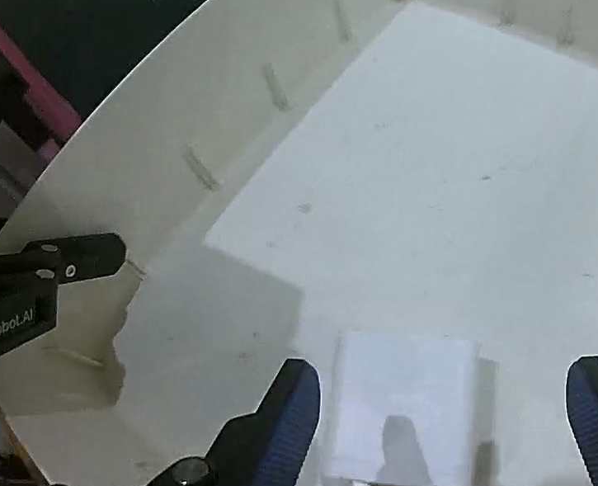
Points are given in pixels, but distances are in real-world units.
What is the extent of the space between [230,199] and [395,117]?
98 mm

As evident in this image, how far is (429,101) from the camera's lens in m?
0.261

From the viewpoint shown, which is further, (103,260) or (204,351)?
(204,351)

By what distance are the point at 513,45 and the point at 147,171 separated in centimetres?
21.1

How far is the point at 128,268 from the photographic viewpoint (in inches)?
9.88

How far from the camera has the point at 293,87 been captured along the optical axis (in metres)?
0.281

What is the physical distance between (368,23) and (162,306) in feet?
0.680

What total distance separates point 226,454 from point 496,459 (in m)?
0.138

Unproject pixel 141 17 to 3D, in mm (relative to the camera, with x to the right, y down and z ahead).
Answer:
(-164, -209, 443)

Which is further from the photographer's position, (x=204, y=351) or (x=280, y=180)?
(x=280, y=180)

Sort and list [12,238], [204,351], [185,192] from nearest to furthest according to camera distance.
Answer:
1. [12,238]
2. [204,351]
3. [185,192]

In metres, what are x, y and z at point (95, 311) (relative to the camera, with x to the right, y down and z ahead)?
(-0.105, 0.033, 0.243)

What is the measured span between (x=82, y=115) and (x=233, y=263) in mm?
298

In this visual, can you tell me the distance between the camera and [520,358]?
19.0cm

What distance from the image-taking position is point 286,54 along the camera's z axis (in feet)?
0.870

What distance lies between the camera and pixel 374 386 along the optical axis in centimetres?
17.6

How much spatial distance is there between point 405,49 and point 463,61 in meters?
0.037

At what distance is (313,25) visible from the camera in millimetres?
271

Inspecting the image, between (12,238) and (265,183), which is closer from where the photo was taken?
(12,238)

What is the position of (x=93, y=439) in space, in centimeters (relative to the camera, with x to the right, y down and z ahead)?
(-9.4, 8.2, 19.9)

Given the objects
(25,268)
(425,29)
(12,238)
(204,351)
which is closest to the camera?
(25,268)

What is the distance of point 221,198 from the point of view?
0.272m

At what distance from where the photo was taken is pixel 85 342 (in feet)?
0.796
